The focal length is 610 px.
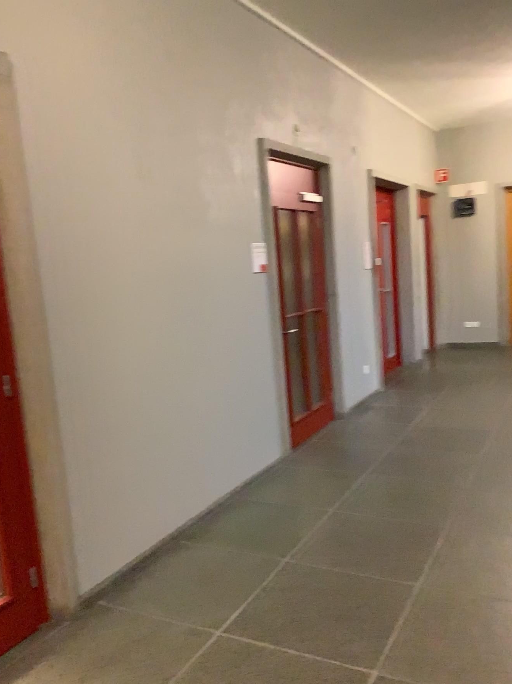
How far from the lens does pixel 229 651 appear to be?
2454 mm

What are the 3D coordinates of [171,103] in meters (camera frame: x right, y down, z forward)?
(-0.50, -1.41, 3.65)

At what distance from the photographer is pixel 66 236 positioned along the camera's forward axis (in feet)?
9.53

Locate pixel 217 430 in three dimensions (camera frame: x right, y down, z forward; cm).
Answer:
(-26, 59, 410)

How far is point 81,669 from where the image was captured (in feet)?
7.93

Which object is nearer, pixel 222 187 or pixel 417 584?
pixel 417 584

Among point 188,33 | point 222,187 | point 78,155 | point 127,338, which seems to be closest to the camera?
point 78,155

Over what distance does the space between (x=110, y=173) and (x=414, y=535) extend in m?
2.52

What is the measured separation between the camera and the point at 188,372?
12.5ft

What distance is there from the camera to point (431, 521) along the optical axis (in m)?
3.51

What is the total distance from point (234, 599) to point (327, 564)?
535 mm

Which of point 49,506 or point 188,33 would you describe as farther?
point 188,33

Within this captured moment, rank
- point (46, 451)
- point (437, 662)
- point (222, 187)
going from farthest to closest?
point (222, 187) → point (46, 451) → point (437, 662)

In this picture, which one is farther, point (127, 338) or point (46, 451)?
point (127, 338)

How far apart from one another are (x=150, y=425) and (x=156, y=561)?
73 centimetres

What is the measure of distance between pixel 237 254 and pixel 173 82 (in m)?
1.22

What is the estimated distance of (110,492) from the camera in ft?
10.3

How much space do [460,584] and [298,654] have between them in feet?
2.92

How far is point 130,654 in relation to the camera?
249 centimetres

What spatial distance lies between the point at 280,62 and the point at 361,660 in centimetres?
438

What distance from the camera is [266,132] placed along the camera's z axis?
15.6 feet

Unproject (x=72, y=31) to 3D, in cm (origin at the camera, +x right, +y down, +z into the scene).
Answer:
(-87, -148, 293)

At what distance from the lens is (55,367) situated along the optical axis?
281cm
